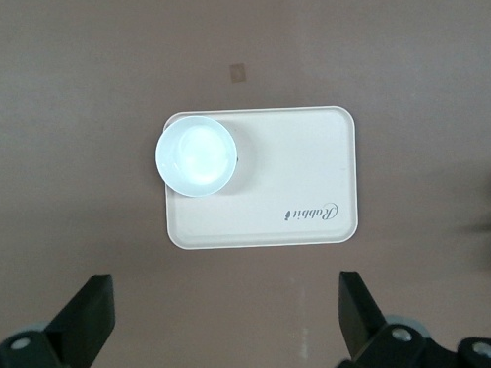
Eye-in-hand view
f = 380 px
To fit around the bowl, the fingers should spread 12 centimeters.
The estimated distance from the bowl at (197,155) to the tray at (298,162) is 16 centimeters.
